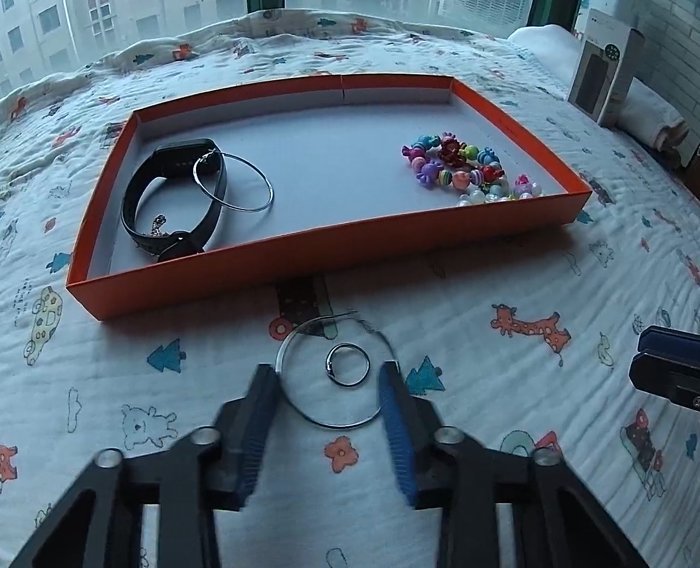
Could you check if the white quilted cartoon-print blanket located at (x=187, y=401) is closer to the camera than 0.09 m? Reply YES or NO.

NO

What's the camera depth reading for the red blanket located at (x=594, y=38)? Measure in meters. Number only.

not visible

What depth would a depth sensor at the camera report for pixel (x=380, y=393)? Measure in meters. Number only.

0.119

From where the camera is, is pixel (x=415, y=29) the more distant one compared to pixel (x=509, y=315)? Reply YES or NO.

YES

